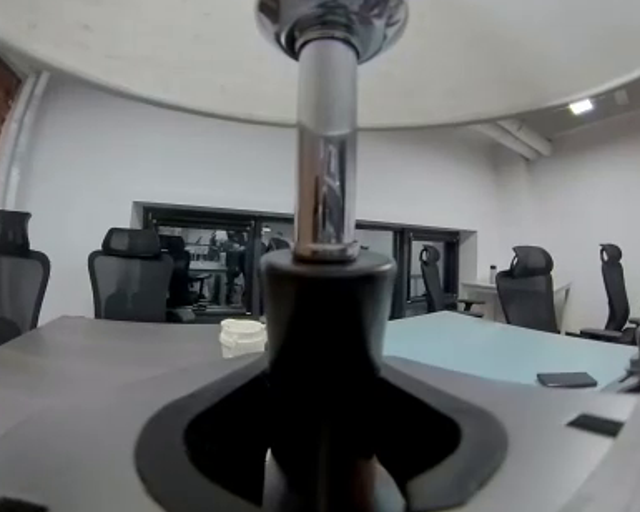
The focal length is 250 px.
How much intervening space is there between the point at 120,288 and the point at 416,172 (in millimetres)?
2677

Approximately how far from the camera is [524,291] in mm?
1113

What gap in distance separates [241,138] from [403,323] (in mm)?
1679

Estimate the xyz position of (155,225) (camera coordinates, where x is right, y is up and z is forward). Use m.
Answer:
(-1.307, 0.223, 1.767)

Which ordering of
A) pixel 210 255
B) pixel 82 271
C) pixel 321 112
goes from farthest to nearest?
pixel 210 255 → pixel 82 271 → pixel 321 112

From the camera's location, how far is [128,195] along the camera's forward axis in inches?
56.92

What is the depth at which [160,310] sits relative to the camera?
1380 mm

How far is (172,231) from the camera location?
6.159ft

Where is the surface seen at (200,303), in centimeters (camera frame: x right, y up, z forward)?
(-101.5, -42.0, 202.0)

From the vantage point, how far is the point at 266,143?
1.819 metres

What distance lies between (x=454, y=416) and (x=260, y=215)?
208.0 cm

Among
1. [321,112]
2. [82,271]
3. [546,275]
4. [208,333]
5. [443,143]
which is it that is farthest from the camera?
[443,143]

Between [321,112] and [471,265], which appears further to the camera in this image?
[471,265]

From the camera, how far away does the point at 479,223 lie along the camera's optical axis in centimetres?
282.1

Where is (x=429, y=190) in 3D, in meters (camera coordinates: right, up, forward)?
(1.163, 0.678, 2.472)

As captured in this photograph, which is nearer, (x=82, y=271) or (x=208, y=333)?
(x=208, y=333)

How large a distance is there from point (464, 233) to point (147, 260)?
3.297m

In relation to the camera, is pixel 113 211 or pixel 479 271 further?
pixel 479 271

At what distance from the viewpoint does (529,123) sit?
7.711 feet

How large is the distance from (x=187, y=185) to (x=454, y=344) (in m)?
1.827

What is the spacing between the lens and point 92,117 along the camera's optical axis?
1.284 meters

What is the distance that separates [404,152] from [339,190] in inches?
103.91

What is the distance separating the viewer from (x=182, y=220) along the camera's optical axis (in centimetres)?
189.7
